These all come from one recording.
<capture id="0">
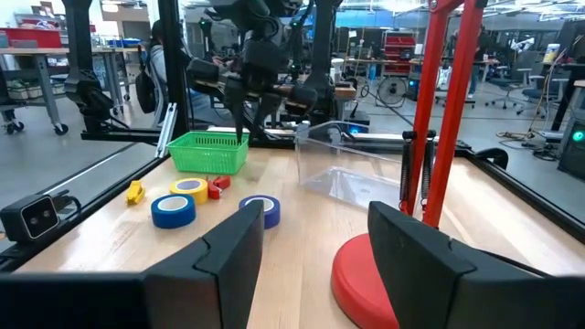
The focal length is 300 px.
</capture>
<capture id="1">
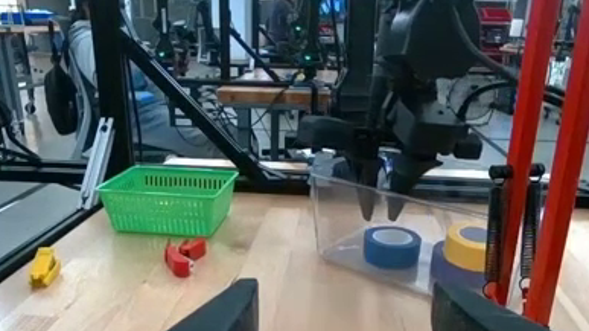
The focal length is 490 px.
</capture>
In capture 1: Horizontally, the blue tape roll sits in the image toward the right.
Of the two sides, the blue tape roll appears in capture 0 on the left.
